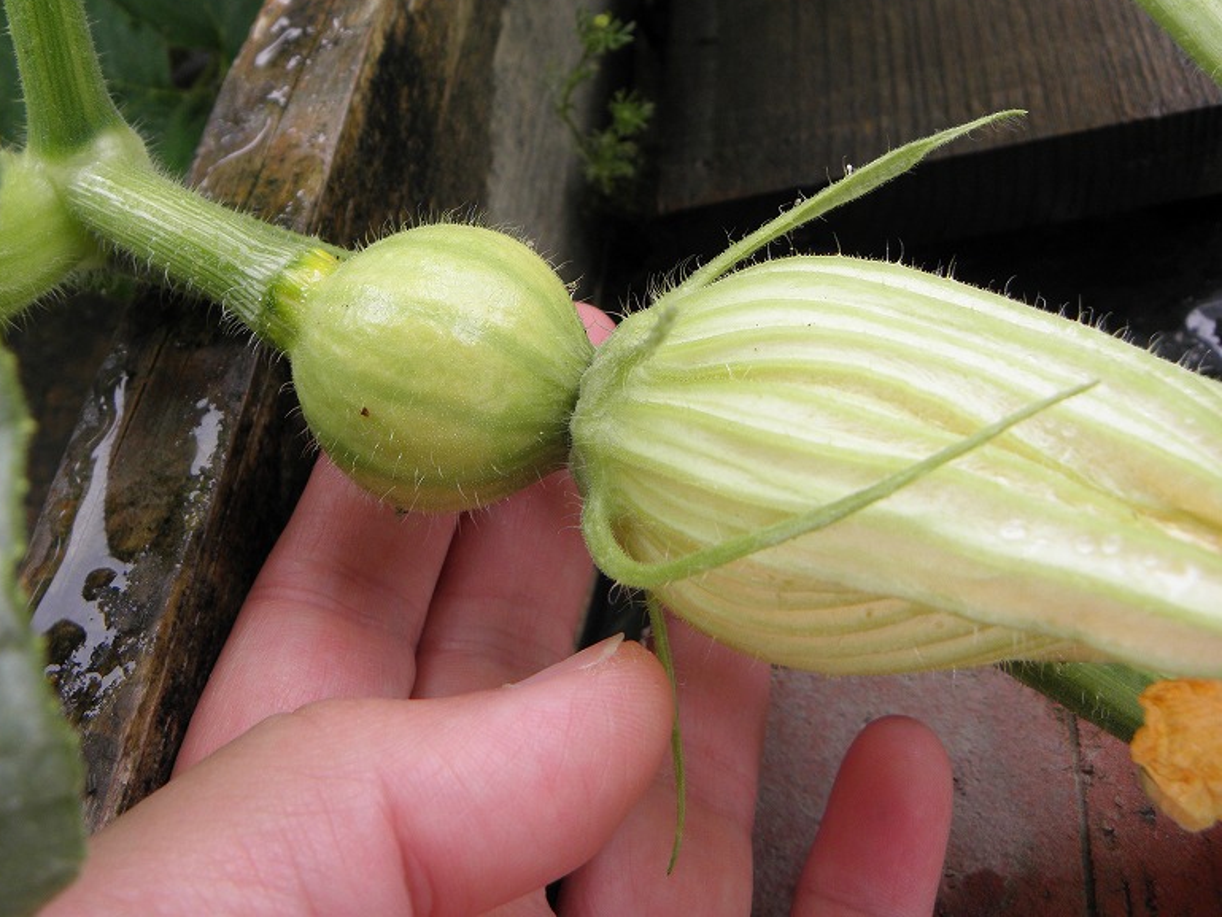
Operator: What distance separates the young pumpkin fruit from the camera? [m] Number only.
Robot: 0.217
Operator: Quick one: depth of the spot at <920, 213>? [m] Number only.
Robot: 0.333
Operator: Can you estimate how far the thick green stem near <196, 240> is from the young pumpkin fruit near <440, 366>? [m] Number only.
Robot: 0.043
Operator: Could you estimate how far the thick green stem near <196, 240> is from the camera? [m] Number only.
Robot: 0.240
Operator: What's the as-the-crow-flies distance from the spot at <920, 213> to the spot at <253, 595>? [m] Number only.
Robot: 0.156
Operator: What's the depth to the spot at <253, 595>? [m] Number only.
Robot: 0.245
